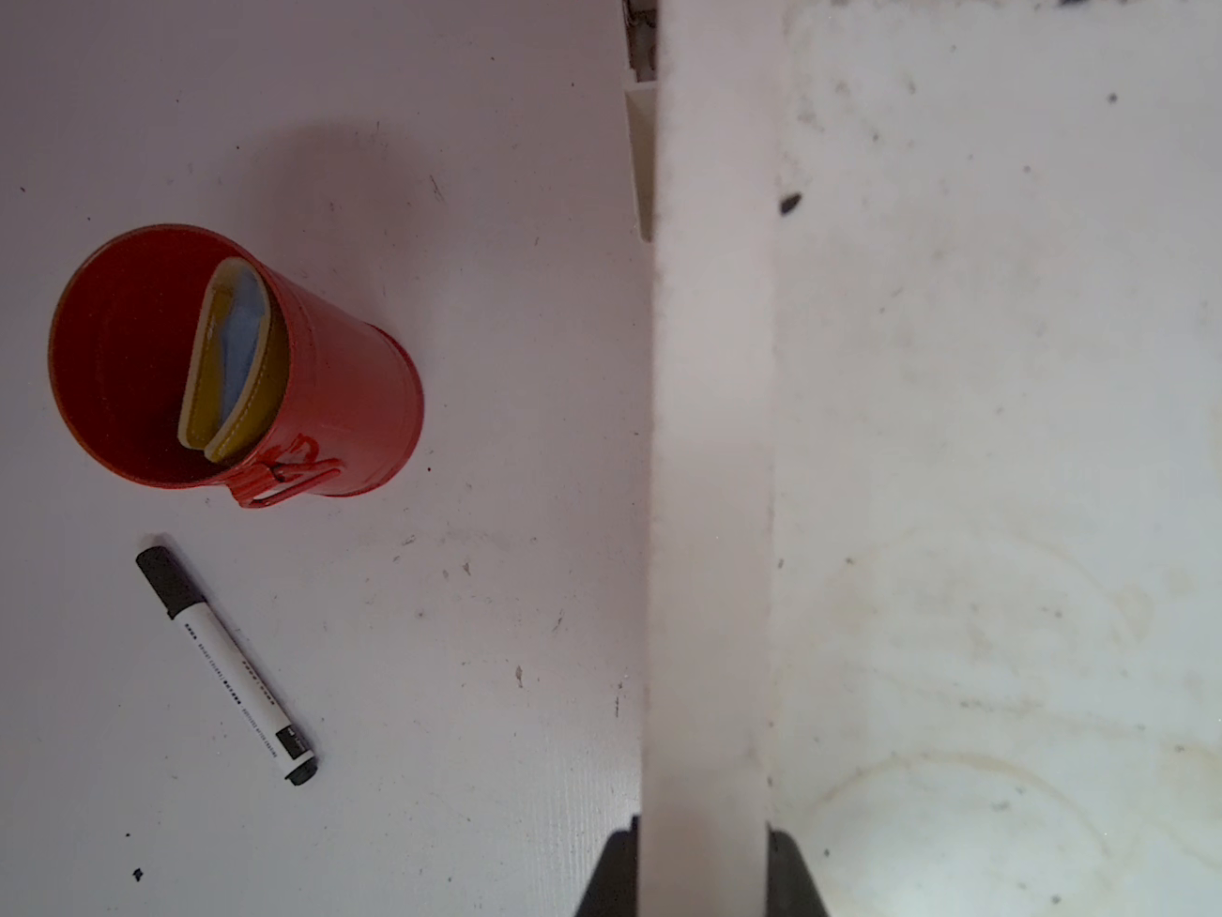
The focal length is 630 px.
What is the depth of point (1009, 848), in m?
0.103
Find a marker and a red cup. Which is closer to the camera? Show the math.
Marker: pixel (185, 605), depth ≈ 34.5 cm
Red cup: pixel (342, 437), depth ≈ 28.1 cm
Depths: 28.1 < 34.5
Answer: red cup
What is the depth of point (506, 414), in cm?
34.9
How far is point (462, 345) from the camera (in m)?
0.350
